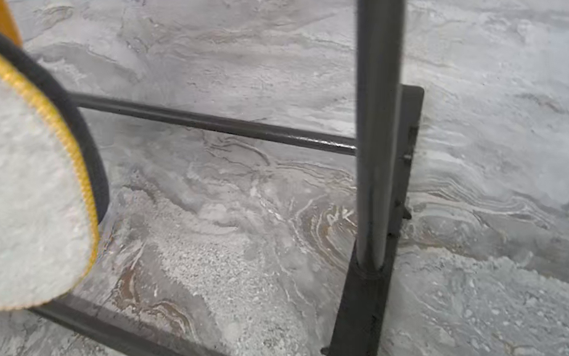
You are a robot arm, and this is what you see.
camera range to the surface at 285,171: 13.9 in
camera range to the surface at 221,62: 17.3 in
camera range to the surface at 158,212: 13.6 in
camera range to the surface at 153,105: 16.3 in
